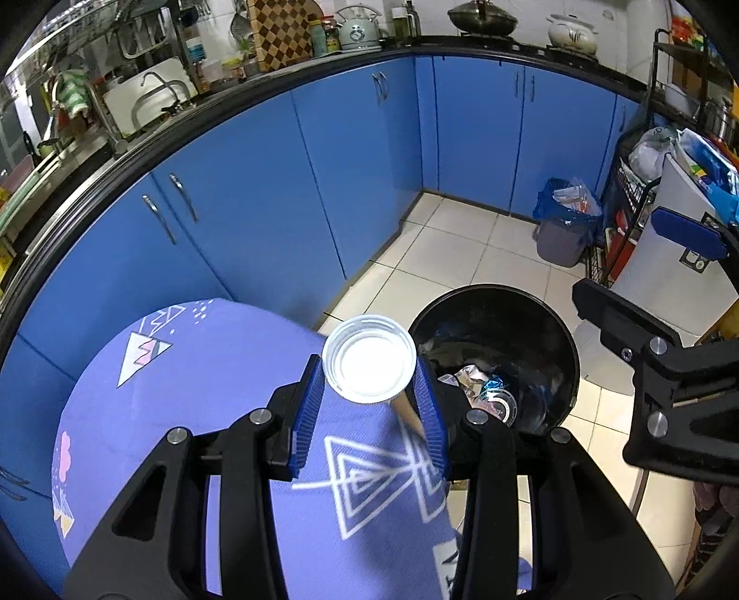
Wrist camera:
Operator: Where in the image do you see a black bin, and how far from the camera (in cm)?
Robot: (570, 369), 27.3 cm
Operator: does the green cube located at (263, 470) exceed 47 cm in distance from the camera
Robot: The camera can't see the green cube from here.
Operator: Need the closer of pixel (198, 341) and pixel (276, 204) to the camera. Answer in a sentence.
Robot: Checking pixel (198, 341) against pixel (276, 204), the one with less depth is pixel (198, 341).
Operator: Check whether the camera can see a white lid.
Robot: yes
Operator: distance camera the table located at (139, 415)
Answer in a sentence.
Robot: The camera sees the table located at (139, 415) at a depth of 23.0 cm.
Operator: Need depth of pixel (488, 261) from the camera. Tell me briefly.
Robot: The photo places pixel (488, 261) at a depth of 109.3 cm.
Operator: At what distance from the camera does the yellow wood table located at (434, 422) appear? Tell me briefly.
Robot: I can't see the yellow wood table here.
